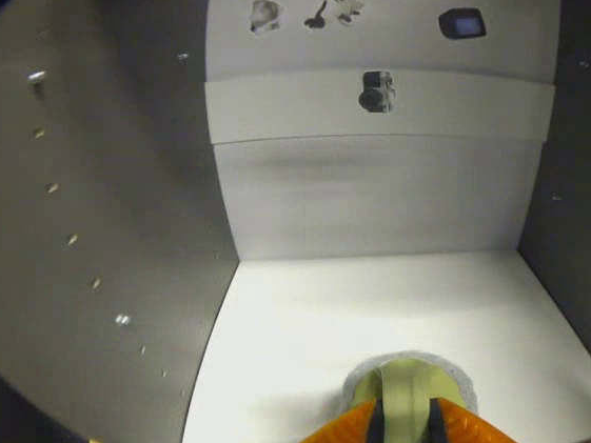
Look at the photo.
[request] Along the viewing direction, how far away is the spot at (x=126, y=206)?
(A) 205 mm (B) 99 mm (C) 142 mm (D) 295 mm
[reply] (A) 205 mm
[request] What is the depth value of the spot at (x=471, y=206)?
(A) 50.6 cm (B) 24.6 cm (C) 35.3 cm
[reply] (C) 35.3 cm
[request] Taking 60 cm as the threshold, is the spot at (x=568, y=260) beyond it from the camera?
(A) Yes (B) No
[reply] (B) No
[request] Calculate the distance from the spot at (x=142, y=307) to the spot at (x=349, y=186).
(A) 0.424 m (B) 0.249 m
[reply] (B) 0.249 m
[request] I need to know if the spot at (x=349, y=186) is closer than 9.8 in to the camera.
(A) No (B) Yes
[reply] (A) No
